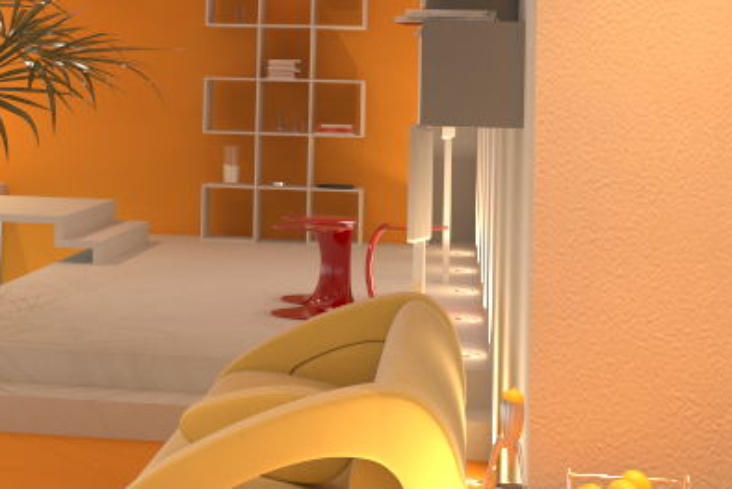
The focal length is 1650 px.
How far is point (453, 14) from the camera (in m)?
4.329
